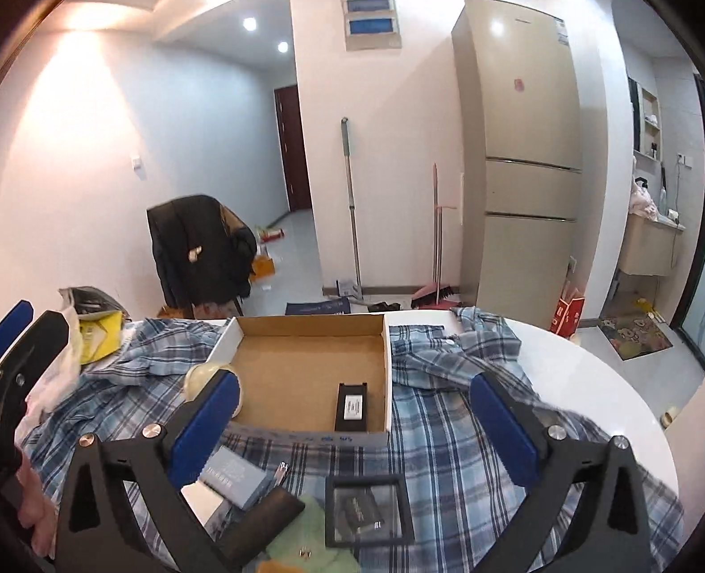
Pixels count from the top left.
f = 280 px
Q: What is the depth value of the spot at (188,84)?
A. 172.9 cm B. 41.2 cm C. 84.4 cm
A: A.
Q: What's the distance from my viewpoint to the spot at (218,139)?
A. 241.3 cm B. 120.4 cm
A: A.
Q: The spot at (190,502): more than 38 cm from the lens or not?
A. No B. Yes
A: A.
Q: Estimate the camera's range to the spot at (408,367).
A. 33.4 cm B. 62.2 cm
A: A.
